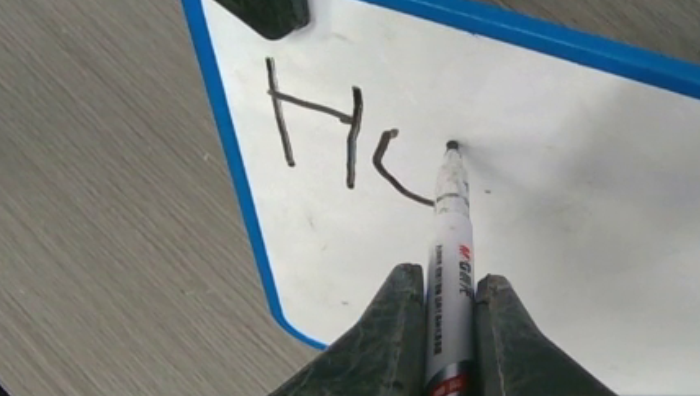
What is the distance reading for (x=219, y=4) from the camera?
177 millimetres

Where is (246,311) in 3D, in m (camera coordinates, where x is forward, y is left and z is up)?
(0.376, 0.051, -0.058)

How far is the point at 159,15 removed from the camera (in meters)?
0.392

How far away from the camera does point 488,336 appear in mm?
104

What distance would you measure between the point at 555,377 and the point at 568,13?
274mm

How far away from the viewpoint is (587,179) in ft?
0.581

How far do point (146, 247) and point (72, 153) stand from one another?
6.7 cm

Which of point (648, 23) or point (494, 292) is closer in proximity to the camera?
point (494, 292)

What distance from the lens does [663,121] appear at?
0.498 feet

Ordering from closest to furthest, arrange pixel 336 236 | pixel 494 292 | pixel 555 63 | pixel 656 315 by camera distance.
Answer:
pixel 494 292, pixel 555 63, pixel 656 315, pixel 336 236

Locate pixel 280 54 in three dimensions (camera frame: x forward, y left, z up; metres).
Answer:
(0.198, 0.018, 0.039)

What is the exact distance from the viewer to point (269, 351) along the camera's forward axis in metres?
0.372

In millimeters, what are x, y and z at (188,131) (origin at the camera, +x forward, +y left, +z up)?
(386, 81, 34)

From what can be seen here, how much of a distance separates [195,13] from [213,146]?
18.5cm

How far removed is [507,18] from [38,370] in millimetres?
355

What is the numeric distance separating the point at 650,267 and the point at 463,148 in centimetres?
6.4

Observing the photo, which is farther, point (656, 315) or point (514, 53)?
point (656, 315)

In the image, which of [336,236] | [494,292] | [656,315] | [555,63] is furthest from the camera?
[336,236]

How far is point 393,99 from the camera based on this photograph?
0.189 m

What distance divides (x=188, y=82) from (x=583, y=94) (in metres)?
0.268

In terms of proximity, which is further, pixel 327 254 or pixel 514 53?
pixel 327 254

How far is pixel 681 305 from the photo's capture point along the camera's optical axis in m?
0.197

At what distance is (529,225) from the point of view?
203 mm
